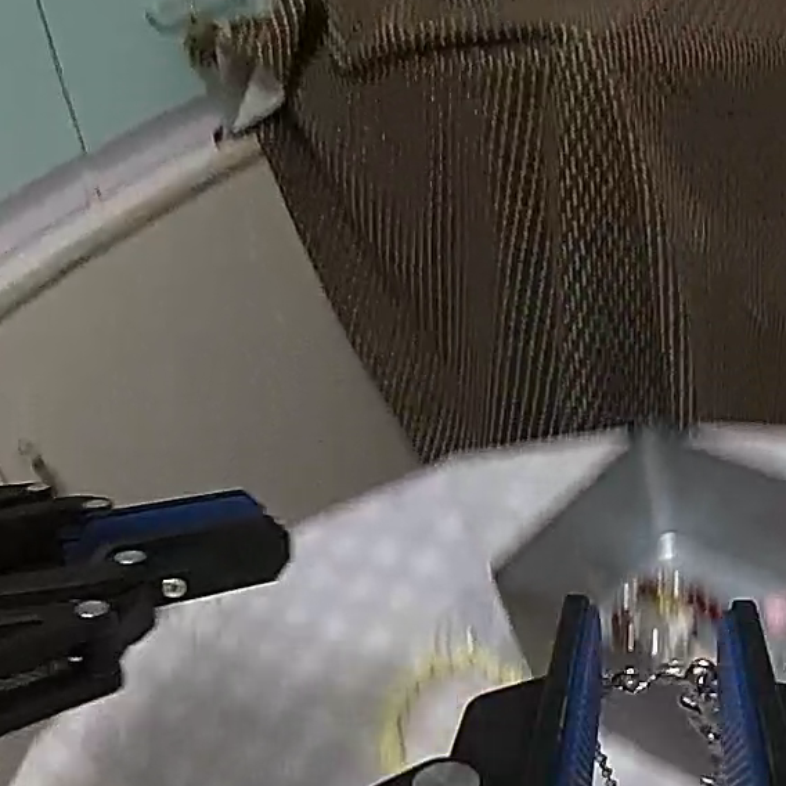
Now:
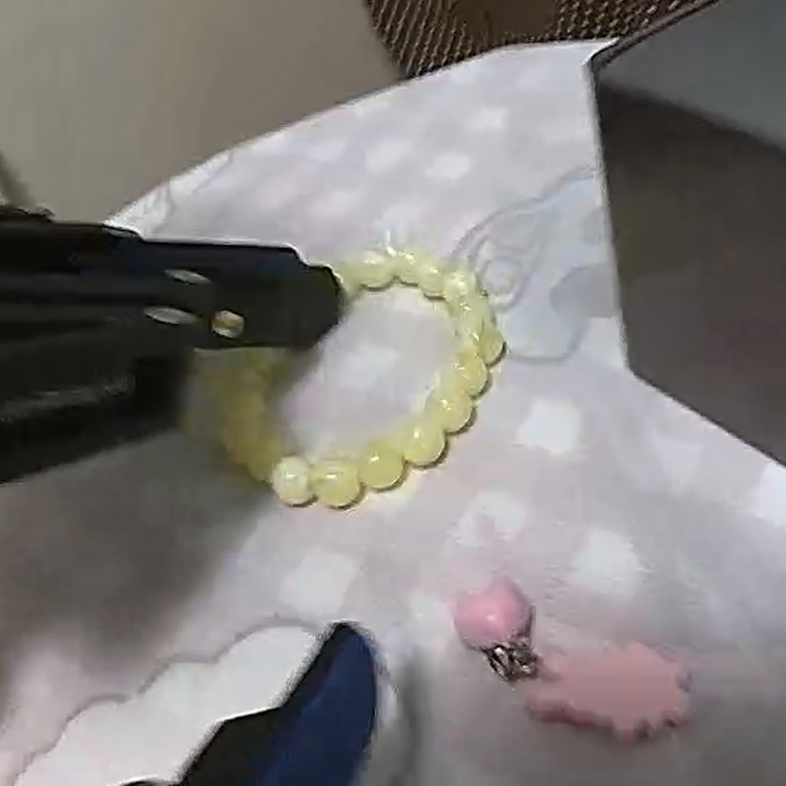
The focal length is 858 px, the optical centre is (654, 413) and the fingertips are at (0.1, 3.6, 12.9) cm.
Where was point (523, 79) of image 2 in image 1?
[468, 488]
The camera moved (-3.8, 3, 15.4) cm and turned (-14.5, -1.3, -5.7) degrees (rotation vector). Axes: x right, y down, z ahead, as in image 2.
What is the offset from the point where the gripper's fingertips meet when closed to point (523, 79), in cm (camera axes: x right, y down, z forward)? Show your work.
Same point in image 1: (468, 488)
Lens distortion: too large to triangulate
Depth: about 25.9 cm
Right of the camera: about -4.2 cm
Down from the camera: about -10.8 cm
From the fingertips = (right, down, depth) - fingertips = (-4.2, -10.8, 25.9) - (0.1, 3.6, 12.9) = (-4.3, -14.4, 13.0) cm
Would the fingertips close on that exact spot? no
